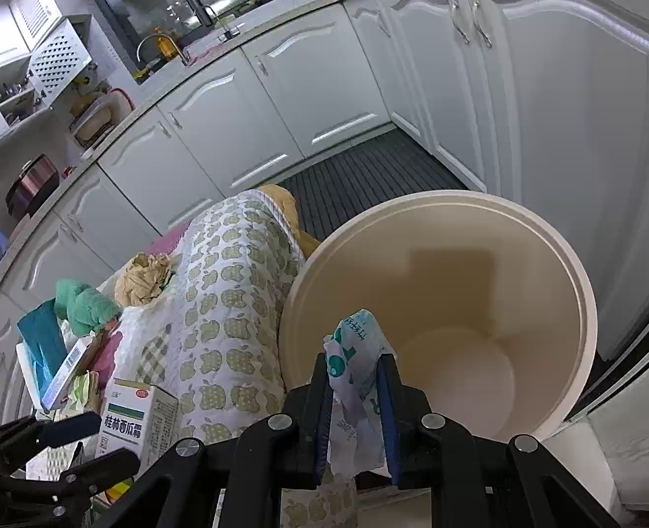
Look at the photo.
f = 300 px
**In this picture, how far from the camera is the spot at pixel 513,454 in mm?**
53 millimetres

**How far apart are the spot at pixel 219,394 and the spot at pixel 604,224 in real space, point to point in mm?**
515 millimetres

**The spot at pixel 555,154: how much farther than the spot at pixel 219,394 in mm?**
193 millimetres

